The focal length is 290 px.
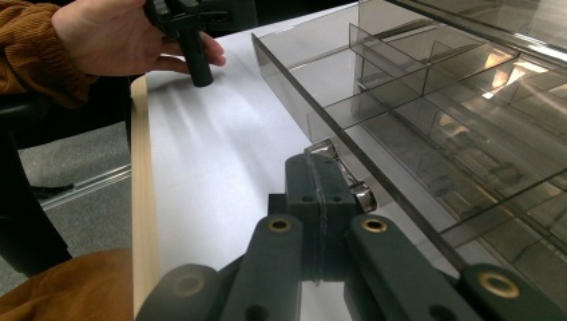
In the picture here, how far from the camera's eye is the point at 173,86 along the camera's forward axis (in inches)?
13.73

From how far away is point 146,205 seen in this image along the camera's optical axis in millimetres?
240

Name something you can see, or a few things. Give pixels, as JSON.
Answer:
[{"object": "small shiny metal handle", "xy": [348, 175]}]

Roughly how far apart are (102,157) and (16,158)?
1216mm

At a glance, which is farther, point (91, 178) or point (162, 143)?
point (91, 178)

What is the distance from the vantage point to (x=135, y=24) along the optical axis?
0.290m

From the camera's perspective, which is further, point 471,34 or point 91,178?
point 91,178

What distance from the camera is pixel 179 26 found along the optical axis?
0.225 meters

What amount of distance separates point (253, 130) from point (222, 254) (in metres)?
0.122

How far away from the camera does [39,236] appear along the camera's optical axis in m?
0.377

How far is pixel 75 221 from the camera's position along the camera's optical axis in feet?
3.718

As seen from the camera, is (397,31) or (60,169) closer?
(397,31)

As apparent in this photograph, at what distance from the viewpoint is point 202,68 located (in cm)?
32.7

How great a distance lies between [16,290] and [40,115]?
0.741 feet

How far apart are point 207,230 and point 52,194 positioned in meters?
1.401

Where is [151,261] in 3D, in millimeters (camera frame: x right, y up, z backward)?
(-90, -70, -199)

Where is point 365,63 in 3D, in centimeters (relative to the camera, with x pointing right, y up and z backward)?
(6.0, 7.0, -21.1)

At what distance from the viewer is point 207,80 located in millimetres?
337
